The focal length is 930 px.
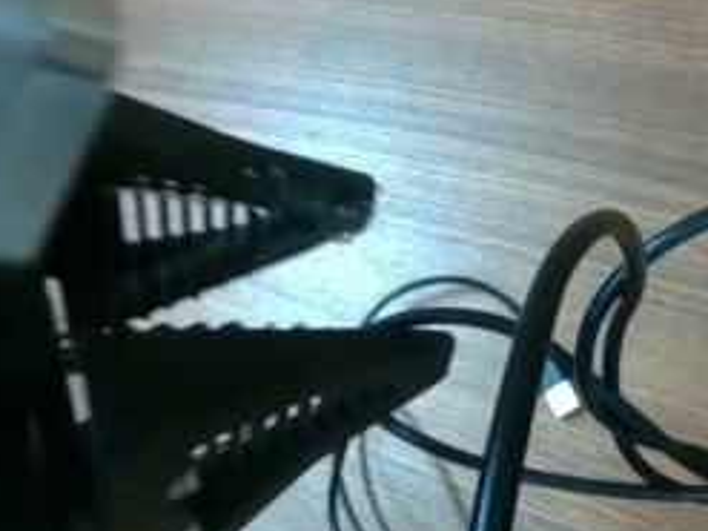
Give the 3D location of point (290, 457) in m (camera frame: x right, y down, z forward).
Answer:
(-0.012, 0.039, 0.190)

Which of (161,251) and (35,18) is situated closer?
(35,18)

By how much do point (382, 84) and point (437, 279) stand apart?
109 millimetres

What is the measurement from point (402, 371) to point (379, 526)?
245mm

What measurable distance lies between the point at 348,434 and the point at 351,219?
5.2 centimetres

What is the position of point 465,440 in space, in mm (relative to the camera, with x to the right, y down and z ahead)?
(50, 76, 405)

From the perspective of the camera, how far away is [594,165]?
411 mm

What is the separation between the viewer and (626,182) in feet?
1.32

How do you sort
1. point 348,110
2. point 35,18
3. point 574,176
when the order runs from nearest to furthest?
point 35,18 → point 574,176 → point 348,110

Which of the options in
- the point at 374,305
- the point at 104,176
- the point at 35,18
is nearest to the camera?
the point at 35,18

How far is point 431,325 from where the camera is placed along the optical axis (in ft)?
1.41

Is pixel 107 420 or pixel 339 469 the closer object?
pixel 107 420

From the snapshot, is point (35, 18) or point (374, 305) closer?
point (35, 18)

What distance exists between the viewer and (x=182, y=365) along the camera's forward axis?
0.520 ft

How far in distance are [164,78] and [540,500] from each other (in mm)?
315

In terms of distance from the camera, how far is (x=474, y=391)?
409mm

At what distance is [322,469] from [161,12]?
0.935 ft

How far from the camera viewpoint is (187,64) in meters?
0.54

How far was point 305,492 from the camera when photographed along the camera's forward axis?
0.43 m

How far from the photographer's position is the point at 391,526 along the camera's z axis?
41.1cm

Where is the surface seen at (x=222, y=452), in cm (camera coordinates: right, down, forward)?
(-2.5, 3.7, 18.8)

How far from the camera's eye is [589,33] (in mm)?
429

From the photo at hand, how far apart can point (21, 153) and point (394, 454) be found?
318 millimetres
